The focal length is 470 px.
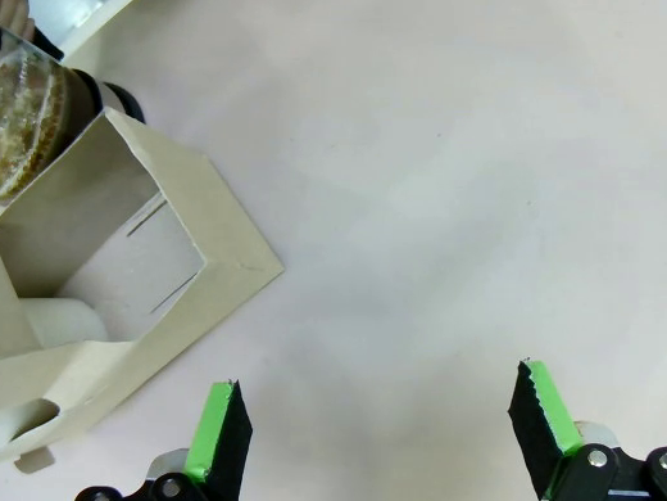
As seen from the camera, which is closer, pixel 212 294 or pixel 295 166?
pixel 212 294

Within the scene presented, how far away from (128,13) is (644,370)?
0.405 meters

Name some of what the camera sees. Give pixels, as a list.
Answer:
- brown carrier (196, 204)

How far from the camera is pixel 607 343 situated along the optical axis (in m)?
0.212

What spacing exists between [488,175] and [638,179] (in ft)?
0.289

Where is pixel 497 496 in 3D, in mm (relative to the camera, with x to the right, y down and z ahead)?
(87, 131, 214)

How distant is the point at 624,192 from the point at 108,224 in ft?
0.968

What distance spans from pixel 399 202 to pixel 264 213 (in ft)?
0.240

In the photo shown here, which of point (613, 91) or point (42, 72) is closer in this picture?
point (42, 72)

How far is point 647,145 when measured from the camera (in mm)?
216

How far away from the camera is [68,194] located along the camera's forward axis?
203 mm

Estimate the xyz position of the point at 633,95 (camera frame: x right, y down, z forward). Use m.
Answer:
(0.172, -0.092, 0.220)

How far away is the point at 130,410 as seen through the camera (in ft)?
0.844

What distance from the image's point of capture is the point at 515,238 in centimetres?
22.7

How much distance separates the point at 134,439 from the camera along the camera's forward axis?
25.5 centimetres

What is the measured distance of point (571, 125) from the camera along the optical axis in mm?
226

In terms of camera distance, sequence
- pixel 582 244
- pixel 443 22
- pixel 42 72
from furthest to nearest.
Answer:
1. pixel 443 22
2. pixel 582 244
3. pixel 42 72

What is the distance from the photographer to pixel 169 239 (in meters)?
0.261
